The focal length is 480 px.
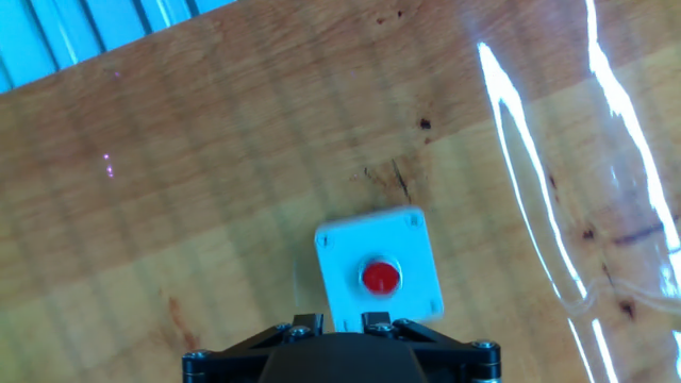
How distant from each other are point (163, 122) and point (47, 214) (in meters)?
0.12

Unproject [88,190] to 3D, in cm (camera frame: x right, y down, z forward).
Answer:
(-20.7, -0.6, 39.1)

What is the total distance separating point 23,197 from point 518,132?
40.7 cm

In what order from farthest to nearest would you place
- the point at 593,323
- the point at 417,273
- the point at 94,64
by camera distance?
the point at 593,323 > the point at 94,64 > the point at 417,273

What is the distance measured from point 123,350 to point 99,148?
0.17m

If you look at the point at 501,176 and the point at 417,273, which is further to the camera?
the point at 501,176

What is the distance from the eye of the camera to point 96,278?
395 millimetres

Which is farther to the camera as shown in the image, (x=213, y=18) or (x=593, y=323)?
(x=593, y=323)

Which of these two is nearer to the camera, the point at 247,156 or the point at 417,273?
the point at 417,273

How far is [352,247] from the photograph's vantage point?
1.041 feet

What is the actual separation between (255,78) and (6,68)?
0.655 ft

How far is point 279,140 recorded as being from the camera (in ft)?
1.29

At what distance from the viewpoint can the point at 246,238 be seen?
0.40 metres

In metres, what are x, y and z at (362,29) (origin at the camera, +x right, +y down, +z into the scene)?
(0.014, -0.137, 0.391)

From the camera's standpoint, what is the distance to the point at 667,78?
0.40 meters

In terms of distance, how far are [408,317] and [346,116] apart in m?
0.17

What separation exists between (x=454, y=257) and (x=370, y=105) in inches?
5.72

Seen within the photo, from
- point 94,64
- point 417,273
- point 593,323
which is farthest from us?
point 593,323

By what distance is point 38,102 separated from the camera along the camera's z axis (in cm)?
38.5

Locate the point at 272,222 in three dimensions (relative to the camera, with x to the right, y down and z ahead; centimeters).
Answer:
(-6.0, 2.0, 39.8)

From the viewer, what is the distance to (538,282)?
16.06 inches

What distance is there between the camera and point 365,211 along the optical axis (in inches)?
15.76

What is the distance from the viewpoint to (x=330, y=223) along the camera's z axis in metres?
0.39
